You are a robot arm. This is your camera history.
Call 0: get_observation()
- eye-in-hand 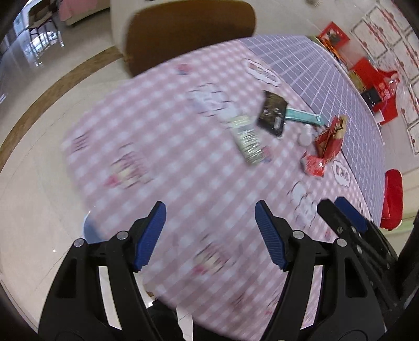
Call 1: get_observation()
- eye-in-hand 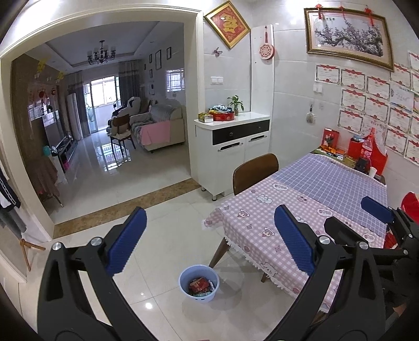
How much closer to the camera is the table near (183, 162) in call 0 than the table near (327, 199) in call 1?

50.6 centimetres

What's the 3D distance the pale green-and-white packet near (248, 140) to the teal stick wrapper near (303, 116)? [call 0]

15.8 centimetres

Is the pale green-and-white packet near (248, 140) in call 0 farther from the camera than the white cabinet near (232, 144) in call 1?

nope

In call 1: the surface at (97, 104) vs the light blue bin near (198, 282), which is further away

the surface at (97, 104)

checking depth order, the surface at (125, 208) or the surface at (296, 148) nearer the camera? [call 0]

the surface at (125, 208)

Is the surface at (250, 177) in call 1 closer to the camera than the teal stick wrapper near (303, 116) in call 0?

nope

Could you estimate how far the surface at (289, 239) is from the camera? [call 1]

8.7 centimetres

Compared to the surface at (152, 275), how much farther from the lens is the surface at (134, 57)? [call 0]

6.7 centimetres

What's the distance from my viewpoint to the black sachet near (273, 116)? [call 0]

24.7 centimetres

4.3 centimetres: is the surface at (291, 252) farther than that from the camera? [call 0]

yep

